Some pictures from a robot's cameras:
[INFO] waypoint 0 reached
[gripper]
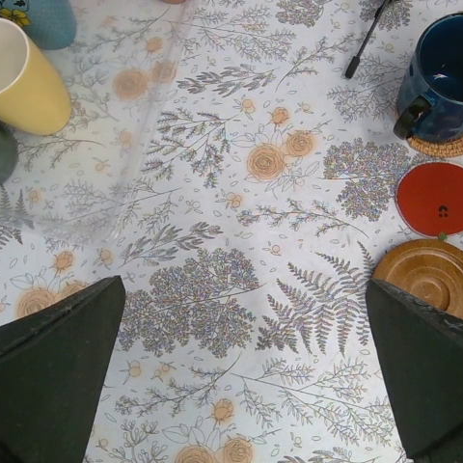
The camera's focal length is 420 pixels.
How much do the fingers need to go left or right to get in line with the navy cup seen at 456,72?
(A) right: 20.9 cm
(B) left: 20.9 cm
A
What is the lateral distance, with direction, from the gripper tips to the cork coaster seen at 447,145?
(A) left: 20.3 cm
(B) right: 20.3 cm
B
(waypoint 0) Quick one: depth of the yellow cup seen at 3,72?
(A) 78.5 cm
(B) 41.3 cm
B
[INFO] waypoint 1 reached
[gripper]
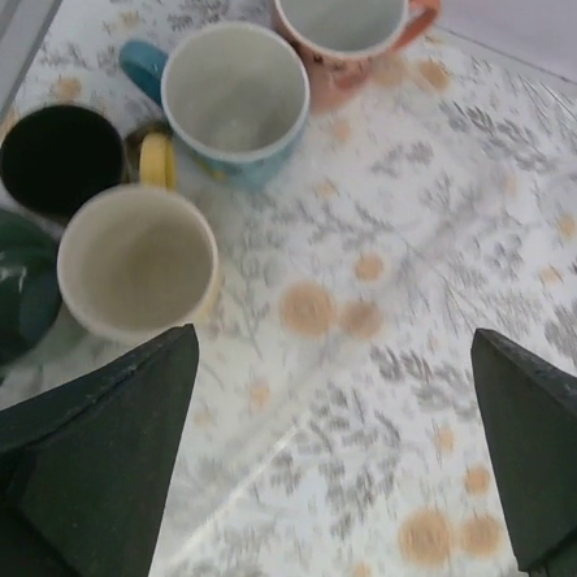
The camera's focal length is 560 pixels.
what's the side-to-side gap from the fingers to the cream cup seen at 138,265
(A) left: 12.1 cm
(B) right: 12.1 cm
A
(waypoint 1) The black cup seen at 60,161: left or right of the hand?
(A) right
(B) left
B
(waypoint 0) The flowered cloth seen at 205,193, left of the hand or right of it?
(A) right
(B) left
B
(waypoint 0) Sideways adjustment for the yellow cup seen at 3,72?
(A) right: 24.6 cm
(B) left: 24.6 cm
B
